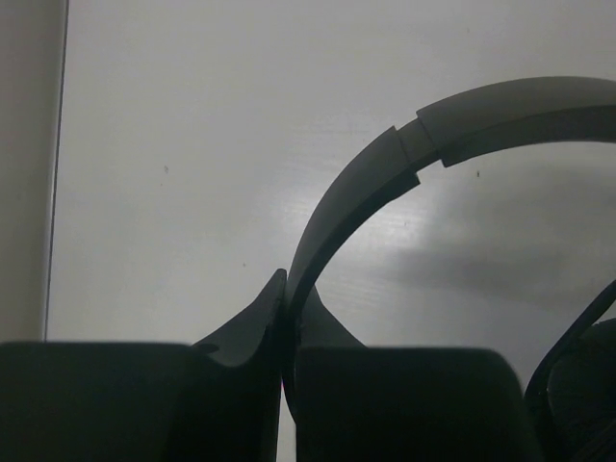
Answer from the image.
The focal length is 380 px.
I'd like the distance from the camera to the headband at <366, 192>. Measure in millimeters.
77 millimeters

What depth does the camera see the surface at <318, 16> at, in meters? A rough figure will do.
0.28 meters

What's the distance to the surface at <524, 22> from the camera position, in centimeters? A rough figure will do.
23 centimeters

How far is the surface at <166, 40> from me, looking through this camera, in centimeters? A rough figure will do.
34 centimeters

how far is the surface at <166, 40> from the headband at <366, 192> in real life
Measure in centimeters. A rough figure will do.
35 centimeters

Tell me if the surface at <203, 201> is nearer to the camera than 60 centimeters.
yep

